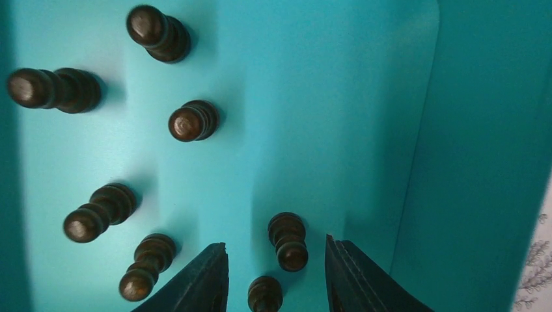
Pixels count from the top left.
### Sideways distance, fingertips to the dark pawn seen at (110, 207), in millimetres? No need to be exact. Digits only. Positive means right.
-62

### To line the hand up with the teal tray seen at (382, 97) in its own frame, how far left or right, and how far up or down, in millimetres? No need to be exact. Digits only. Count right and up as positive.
[40, 45]

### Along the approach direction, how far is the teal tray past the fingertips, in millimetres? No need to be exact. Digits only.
44

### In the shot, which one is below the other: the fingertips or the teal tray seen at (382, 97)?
The fingertips.

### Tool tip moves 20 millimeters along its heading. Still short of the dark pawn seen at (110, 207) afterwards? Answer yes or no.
No.

